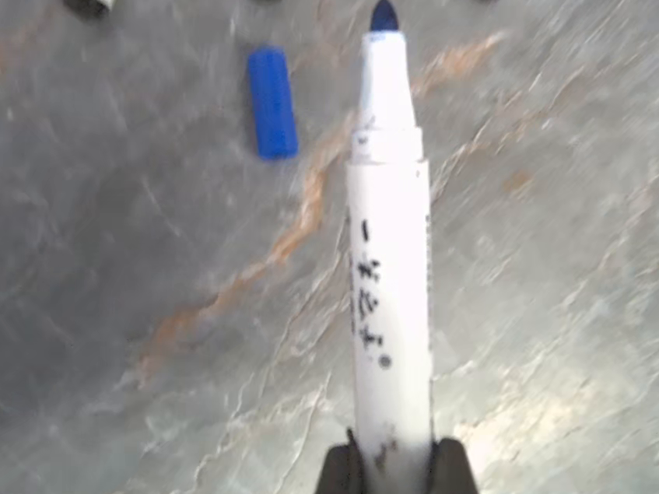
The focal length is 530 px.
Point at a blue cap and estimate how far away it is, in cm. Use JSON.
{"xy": [267, 61], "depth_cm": 17.9}
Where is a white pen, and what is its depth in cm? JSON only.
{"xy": [386, 158], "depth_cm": 7.9}
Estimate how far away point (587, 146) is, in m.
0.216
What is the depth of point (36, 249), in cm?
16.8
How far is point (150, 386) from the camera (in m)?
0.170
